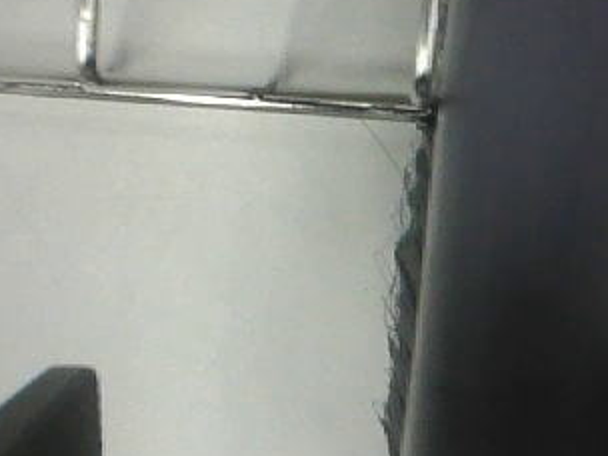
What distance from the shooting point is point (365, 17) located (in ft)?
0.718

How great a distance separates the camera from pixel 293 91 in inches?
8.85

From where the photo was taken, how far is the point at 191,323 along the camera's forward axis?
239mm

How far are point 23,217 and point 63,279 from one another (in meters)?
0.017

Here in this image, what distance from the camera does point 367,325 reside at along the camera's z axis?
233 millimetres

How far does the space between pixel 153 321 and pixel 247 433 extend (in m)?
0.035

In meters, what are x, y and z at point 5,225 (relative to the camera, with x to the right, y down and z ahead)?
(-0.070, -0.001, 0.242)

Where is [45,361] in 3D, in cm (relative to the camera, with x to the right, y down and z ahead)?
(-6.2, 3.2, 24.7)

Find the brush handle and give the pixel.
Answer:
(549, 233)

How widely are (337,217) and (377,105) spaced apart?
1.08 inches

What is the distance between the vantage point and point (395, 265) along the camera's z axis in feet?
0.752

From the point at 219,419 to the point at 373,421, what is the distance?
1.45 inches

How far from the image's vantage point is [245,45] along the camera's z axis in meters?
0.224

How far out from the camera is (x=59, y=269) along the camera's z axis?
242 mm

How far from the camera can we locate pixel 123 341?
0.797 ft
